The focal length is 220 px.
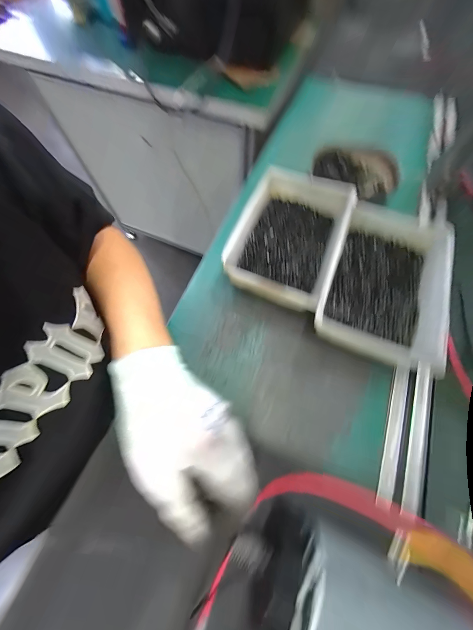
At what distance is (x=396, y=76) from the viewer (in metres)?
0.67

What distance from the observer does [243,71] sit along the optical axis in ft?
1.79

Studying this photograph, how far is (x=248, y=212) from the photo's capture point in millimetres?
336

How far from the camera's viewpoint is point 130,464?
0.17 meters

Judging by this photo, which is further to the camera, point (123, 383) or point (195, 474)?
point (123, 383)

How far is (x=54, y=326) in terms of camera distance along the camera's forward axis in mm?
194

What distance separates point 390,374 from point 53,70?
3.449ft

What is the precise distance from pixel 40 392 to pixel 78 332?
0.212 ft

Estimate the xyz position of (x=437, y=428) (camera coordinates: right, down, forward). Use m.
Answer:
(0.319, 0.180, 0.355)

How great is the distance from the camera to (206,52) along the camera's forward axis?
0.56 metres

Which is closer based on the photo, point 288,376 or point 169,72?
point 288,376

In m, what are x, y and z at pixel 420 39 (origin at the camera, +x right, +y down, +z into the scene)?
(0.443, -0.667, 0.541)

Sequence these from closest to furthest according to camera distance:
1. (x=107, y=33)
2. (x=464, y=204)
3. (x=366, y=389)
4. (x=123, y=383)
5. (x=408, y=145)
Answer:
(x=123, y=383), (x=366, y=389), (x=464, y=204), (x=408, y=145), (x=107, y=33)

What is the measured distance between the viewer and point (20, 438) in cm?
20.2

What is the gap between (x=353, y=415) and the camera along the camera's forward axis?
0.923 feet

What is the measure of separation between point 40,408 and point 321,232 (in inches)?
16.33

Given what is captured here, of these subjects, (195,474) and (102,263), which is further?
(102,263)

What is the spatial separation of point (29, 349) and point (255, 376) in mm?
230

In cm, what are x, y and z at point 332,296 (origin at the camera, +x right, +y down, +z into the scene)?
(12.5, -2.4, 29.3)

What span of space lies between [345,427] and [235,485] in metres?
0.18

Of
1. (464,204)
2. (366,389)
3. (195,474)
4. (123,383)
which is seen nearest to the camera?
(195,474)

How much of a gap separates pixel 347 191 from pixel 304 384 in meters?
0.28

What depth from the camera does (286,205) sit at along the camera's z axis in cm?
36.7
